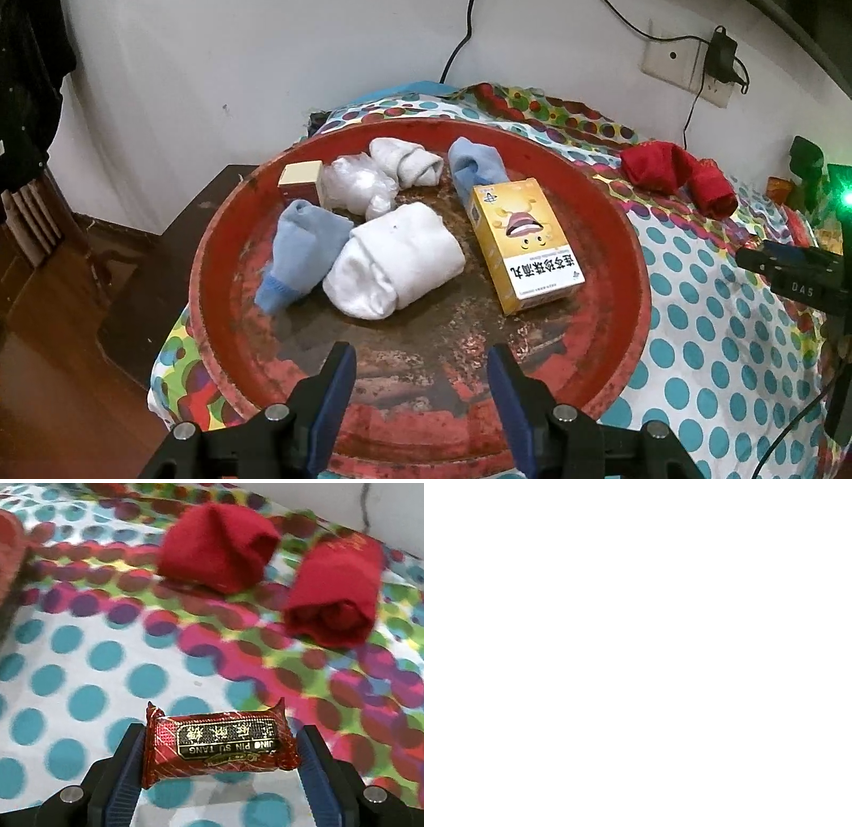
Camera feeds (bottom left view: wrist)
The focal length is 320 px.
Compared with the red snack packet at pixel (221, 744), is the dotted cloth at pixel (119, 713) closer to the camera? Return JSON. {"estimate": false}
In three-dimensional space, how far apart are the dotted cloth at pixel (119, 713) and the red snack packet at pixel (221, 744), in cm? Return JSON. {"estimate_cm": 8.7}
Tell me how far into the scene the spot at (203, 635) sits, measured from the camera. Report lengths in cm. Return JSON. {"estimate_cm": 21.1}
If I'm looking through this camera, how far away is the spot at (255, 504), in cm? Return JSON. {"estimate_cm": 31.0}
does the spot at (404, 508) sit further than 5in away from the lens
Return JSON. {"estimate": true}
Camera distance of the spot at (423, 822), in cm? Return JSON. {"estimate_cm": 6.3}
